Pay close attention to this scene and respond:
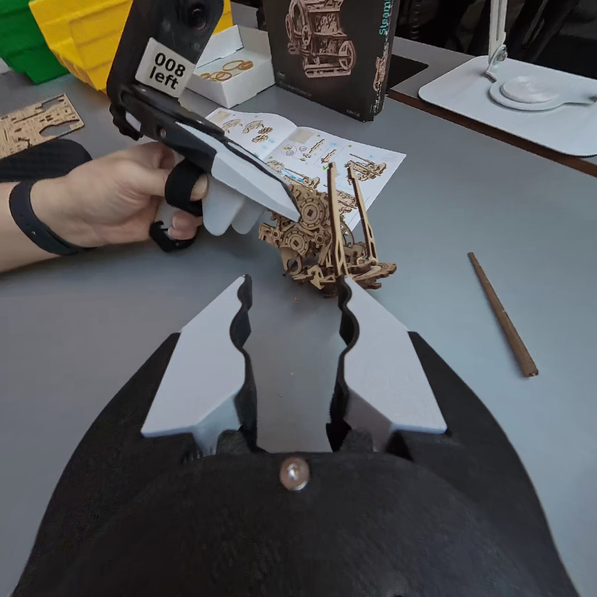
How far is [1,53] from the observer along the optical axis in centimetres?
49.6

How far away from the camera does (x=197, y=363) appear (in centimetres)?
7.9

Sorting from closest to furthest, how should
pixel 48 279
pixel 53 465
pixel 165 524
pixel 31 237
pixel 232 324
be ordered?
pixel 165 524, pixel 232 324, pixel 53 465, pixel 31 237, pixel 48 279

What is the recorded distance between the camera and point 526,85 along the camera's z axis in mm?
316

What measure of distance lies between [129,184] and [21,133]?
1.481 feet

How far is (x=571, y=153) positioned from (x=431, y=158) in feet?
0.45

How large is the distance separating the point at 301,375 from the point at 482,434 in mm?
132

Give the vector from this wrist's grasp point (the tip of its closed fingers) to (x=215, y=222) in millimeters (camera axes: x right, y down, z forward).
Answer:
(-62, -45, 38)

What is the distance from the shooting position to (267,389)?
181mm

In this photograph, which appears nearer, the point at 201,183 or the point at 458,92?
the point at 201,183

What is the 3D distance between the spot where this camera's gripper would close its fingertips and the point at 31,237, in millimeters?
230

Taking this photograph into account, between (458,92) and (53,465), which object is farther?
(458,92)

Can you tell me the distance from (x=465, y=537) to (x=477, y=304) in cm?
19.3

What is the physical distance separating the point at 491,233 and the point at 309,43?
0.33 meters

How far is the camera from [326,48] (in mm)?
307

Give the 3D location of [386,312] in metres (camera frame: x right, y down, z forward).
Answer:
(0.037, 0.006, 0.104)

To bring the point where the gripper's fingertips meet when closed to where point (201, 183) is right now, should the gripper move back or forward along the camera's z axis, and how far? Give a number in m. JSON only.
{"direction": "forward", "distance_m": 0.024}

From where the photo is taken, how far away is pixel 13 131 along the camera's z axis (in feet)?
1.38

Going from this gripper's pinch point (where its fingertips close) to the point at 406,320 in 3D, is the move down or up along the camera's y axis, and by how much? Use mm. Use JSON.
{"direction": "down", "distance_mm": 30}

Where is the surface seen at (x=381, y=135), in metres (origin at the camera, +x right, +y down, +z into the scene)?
(0.105, -0.205, 0.316)

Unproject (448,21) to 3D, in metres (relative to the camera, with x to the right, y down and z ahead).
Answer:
(0.972, -1.796, 1.623)

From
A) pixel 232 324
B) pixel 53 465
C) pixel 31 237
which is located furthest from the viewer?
pixel 31 237

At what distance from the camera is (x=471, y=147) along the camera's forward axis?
0.29m

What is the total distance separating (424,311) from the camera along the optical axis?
19.8 centimetres

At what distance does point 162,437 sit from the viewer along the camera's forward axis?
0.198 feet

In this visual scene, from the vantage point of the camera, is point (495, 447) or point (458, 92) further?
point (458, 92)

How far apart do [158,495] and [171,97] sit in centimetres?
27.6
